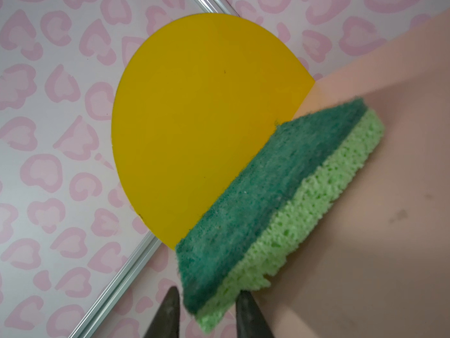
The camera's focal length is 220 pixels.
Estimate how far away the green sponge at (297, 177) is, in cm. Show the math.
Real size ≈ 11.8 cm
Edges: (186, 308), (363, 101)
Size in the image = √((363 - 186)² + (308 - 101)²) = 272 px
Depth = focal length · real size / size in the image = 220 · 11.8 / 272 = 9.5 cm
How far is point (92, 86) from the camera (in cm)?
42.9
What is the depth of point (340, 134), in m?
0.097
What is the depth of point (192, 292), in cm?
9.4
